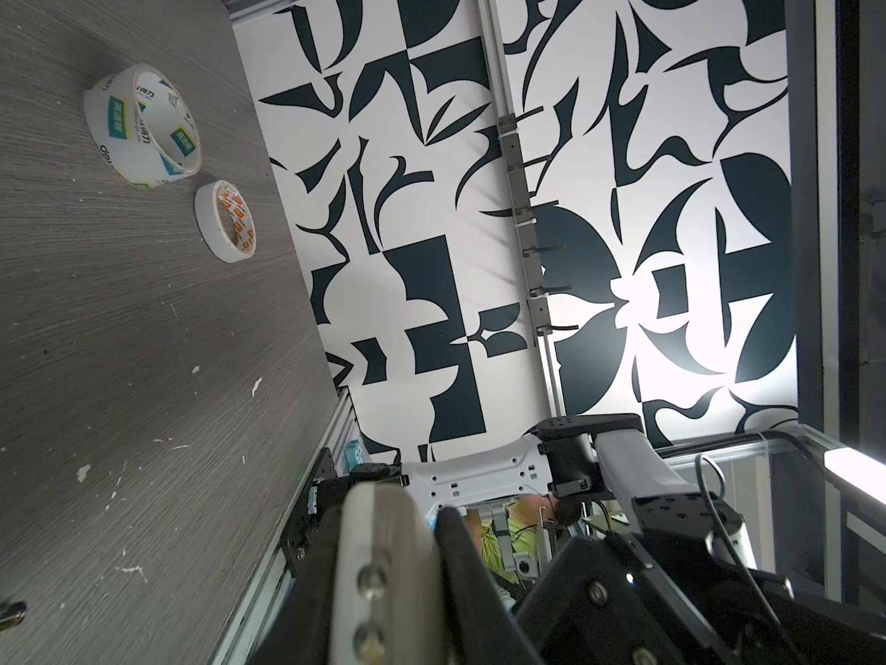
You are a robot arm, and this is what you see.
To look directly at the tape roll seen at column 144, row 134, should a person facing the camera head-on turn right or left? Right.
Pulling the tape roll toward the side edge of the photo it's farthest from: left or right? Right.
